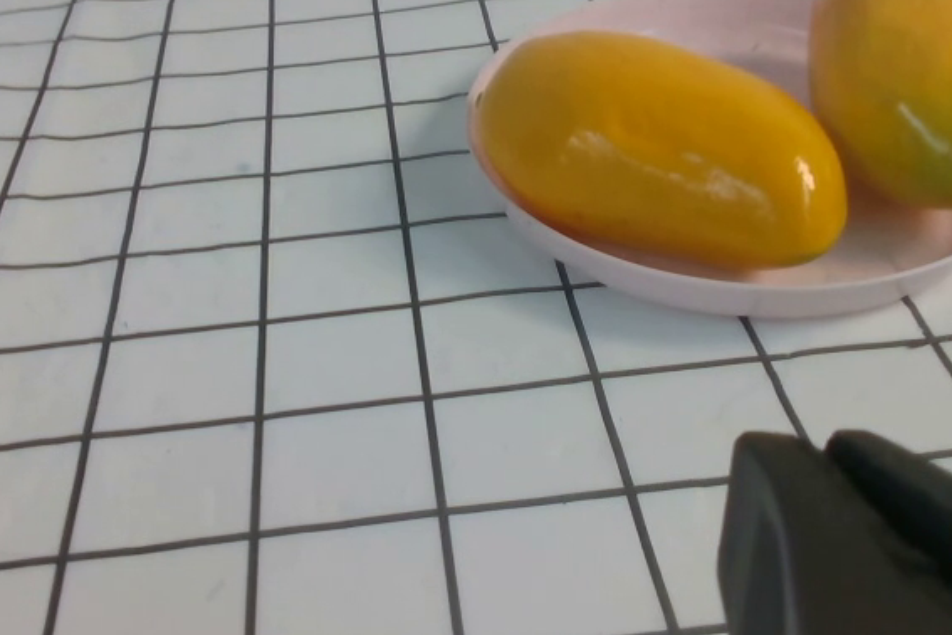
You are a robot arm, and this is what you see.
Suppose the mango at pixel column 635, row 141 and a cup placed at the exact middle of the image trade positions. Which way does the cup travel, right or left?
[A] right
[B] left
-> A
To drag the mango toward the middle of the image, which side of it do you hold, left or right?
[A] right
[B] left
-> B
